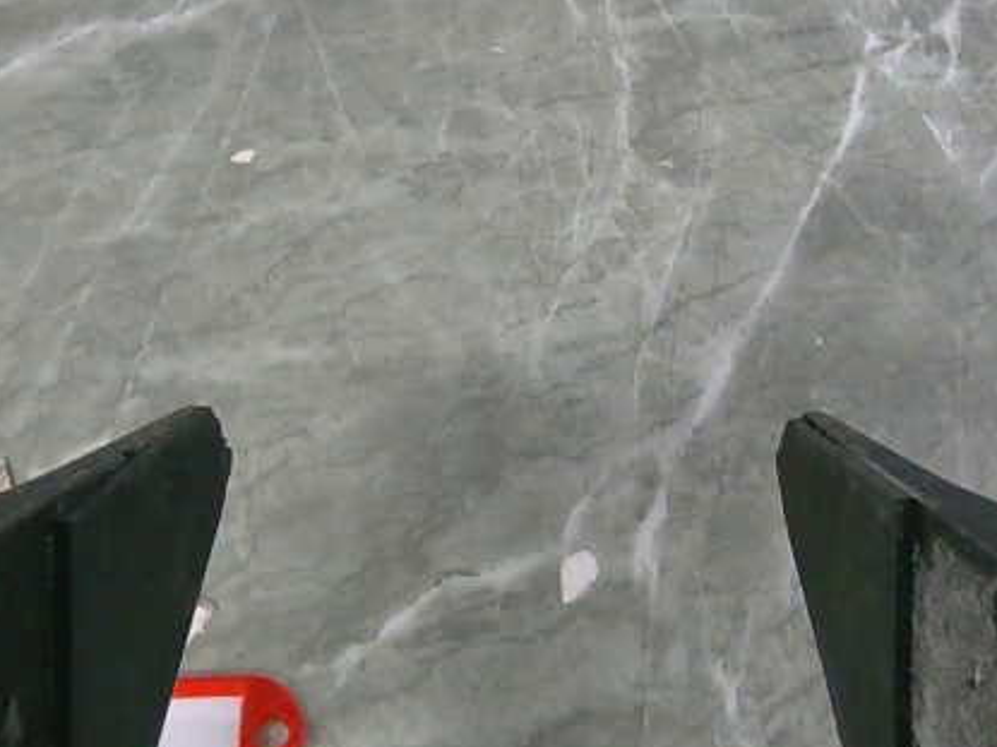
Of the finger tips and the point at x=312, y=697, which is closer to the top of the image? the finger tips
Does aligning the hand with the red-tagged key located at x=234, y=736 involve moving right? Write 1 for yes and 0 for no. 0
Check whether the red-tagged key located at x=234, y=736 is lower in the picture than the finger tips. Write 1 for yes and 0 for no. 1
